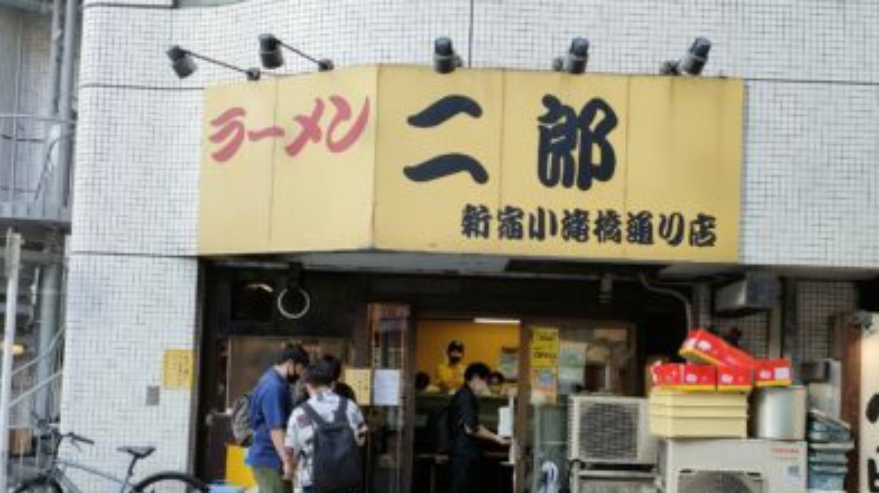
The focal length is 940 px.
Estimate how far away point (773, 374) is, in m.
7.95
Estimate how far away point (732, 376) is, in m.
7.96
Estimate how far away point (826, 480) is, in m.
8.06
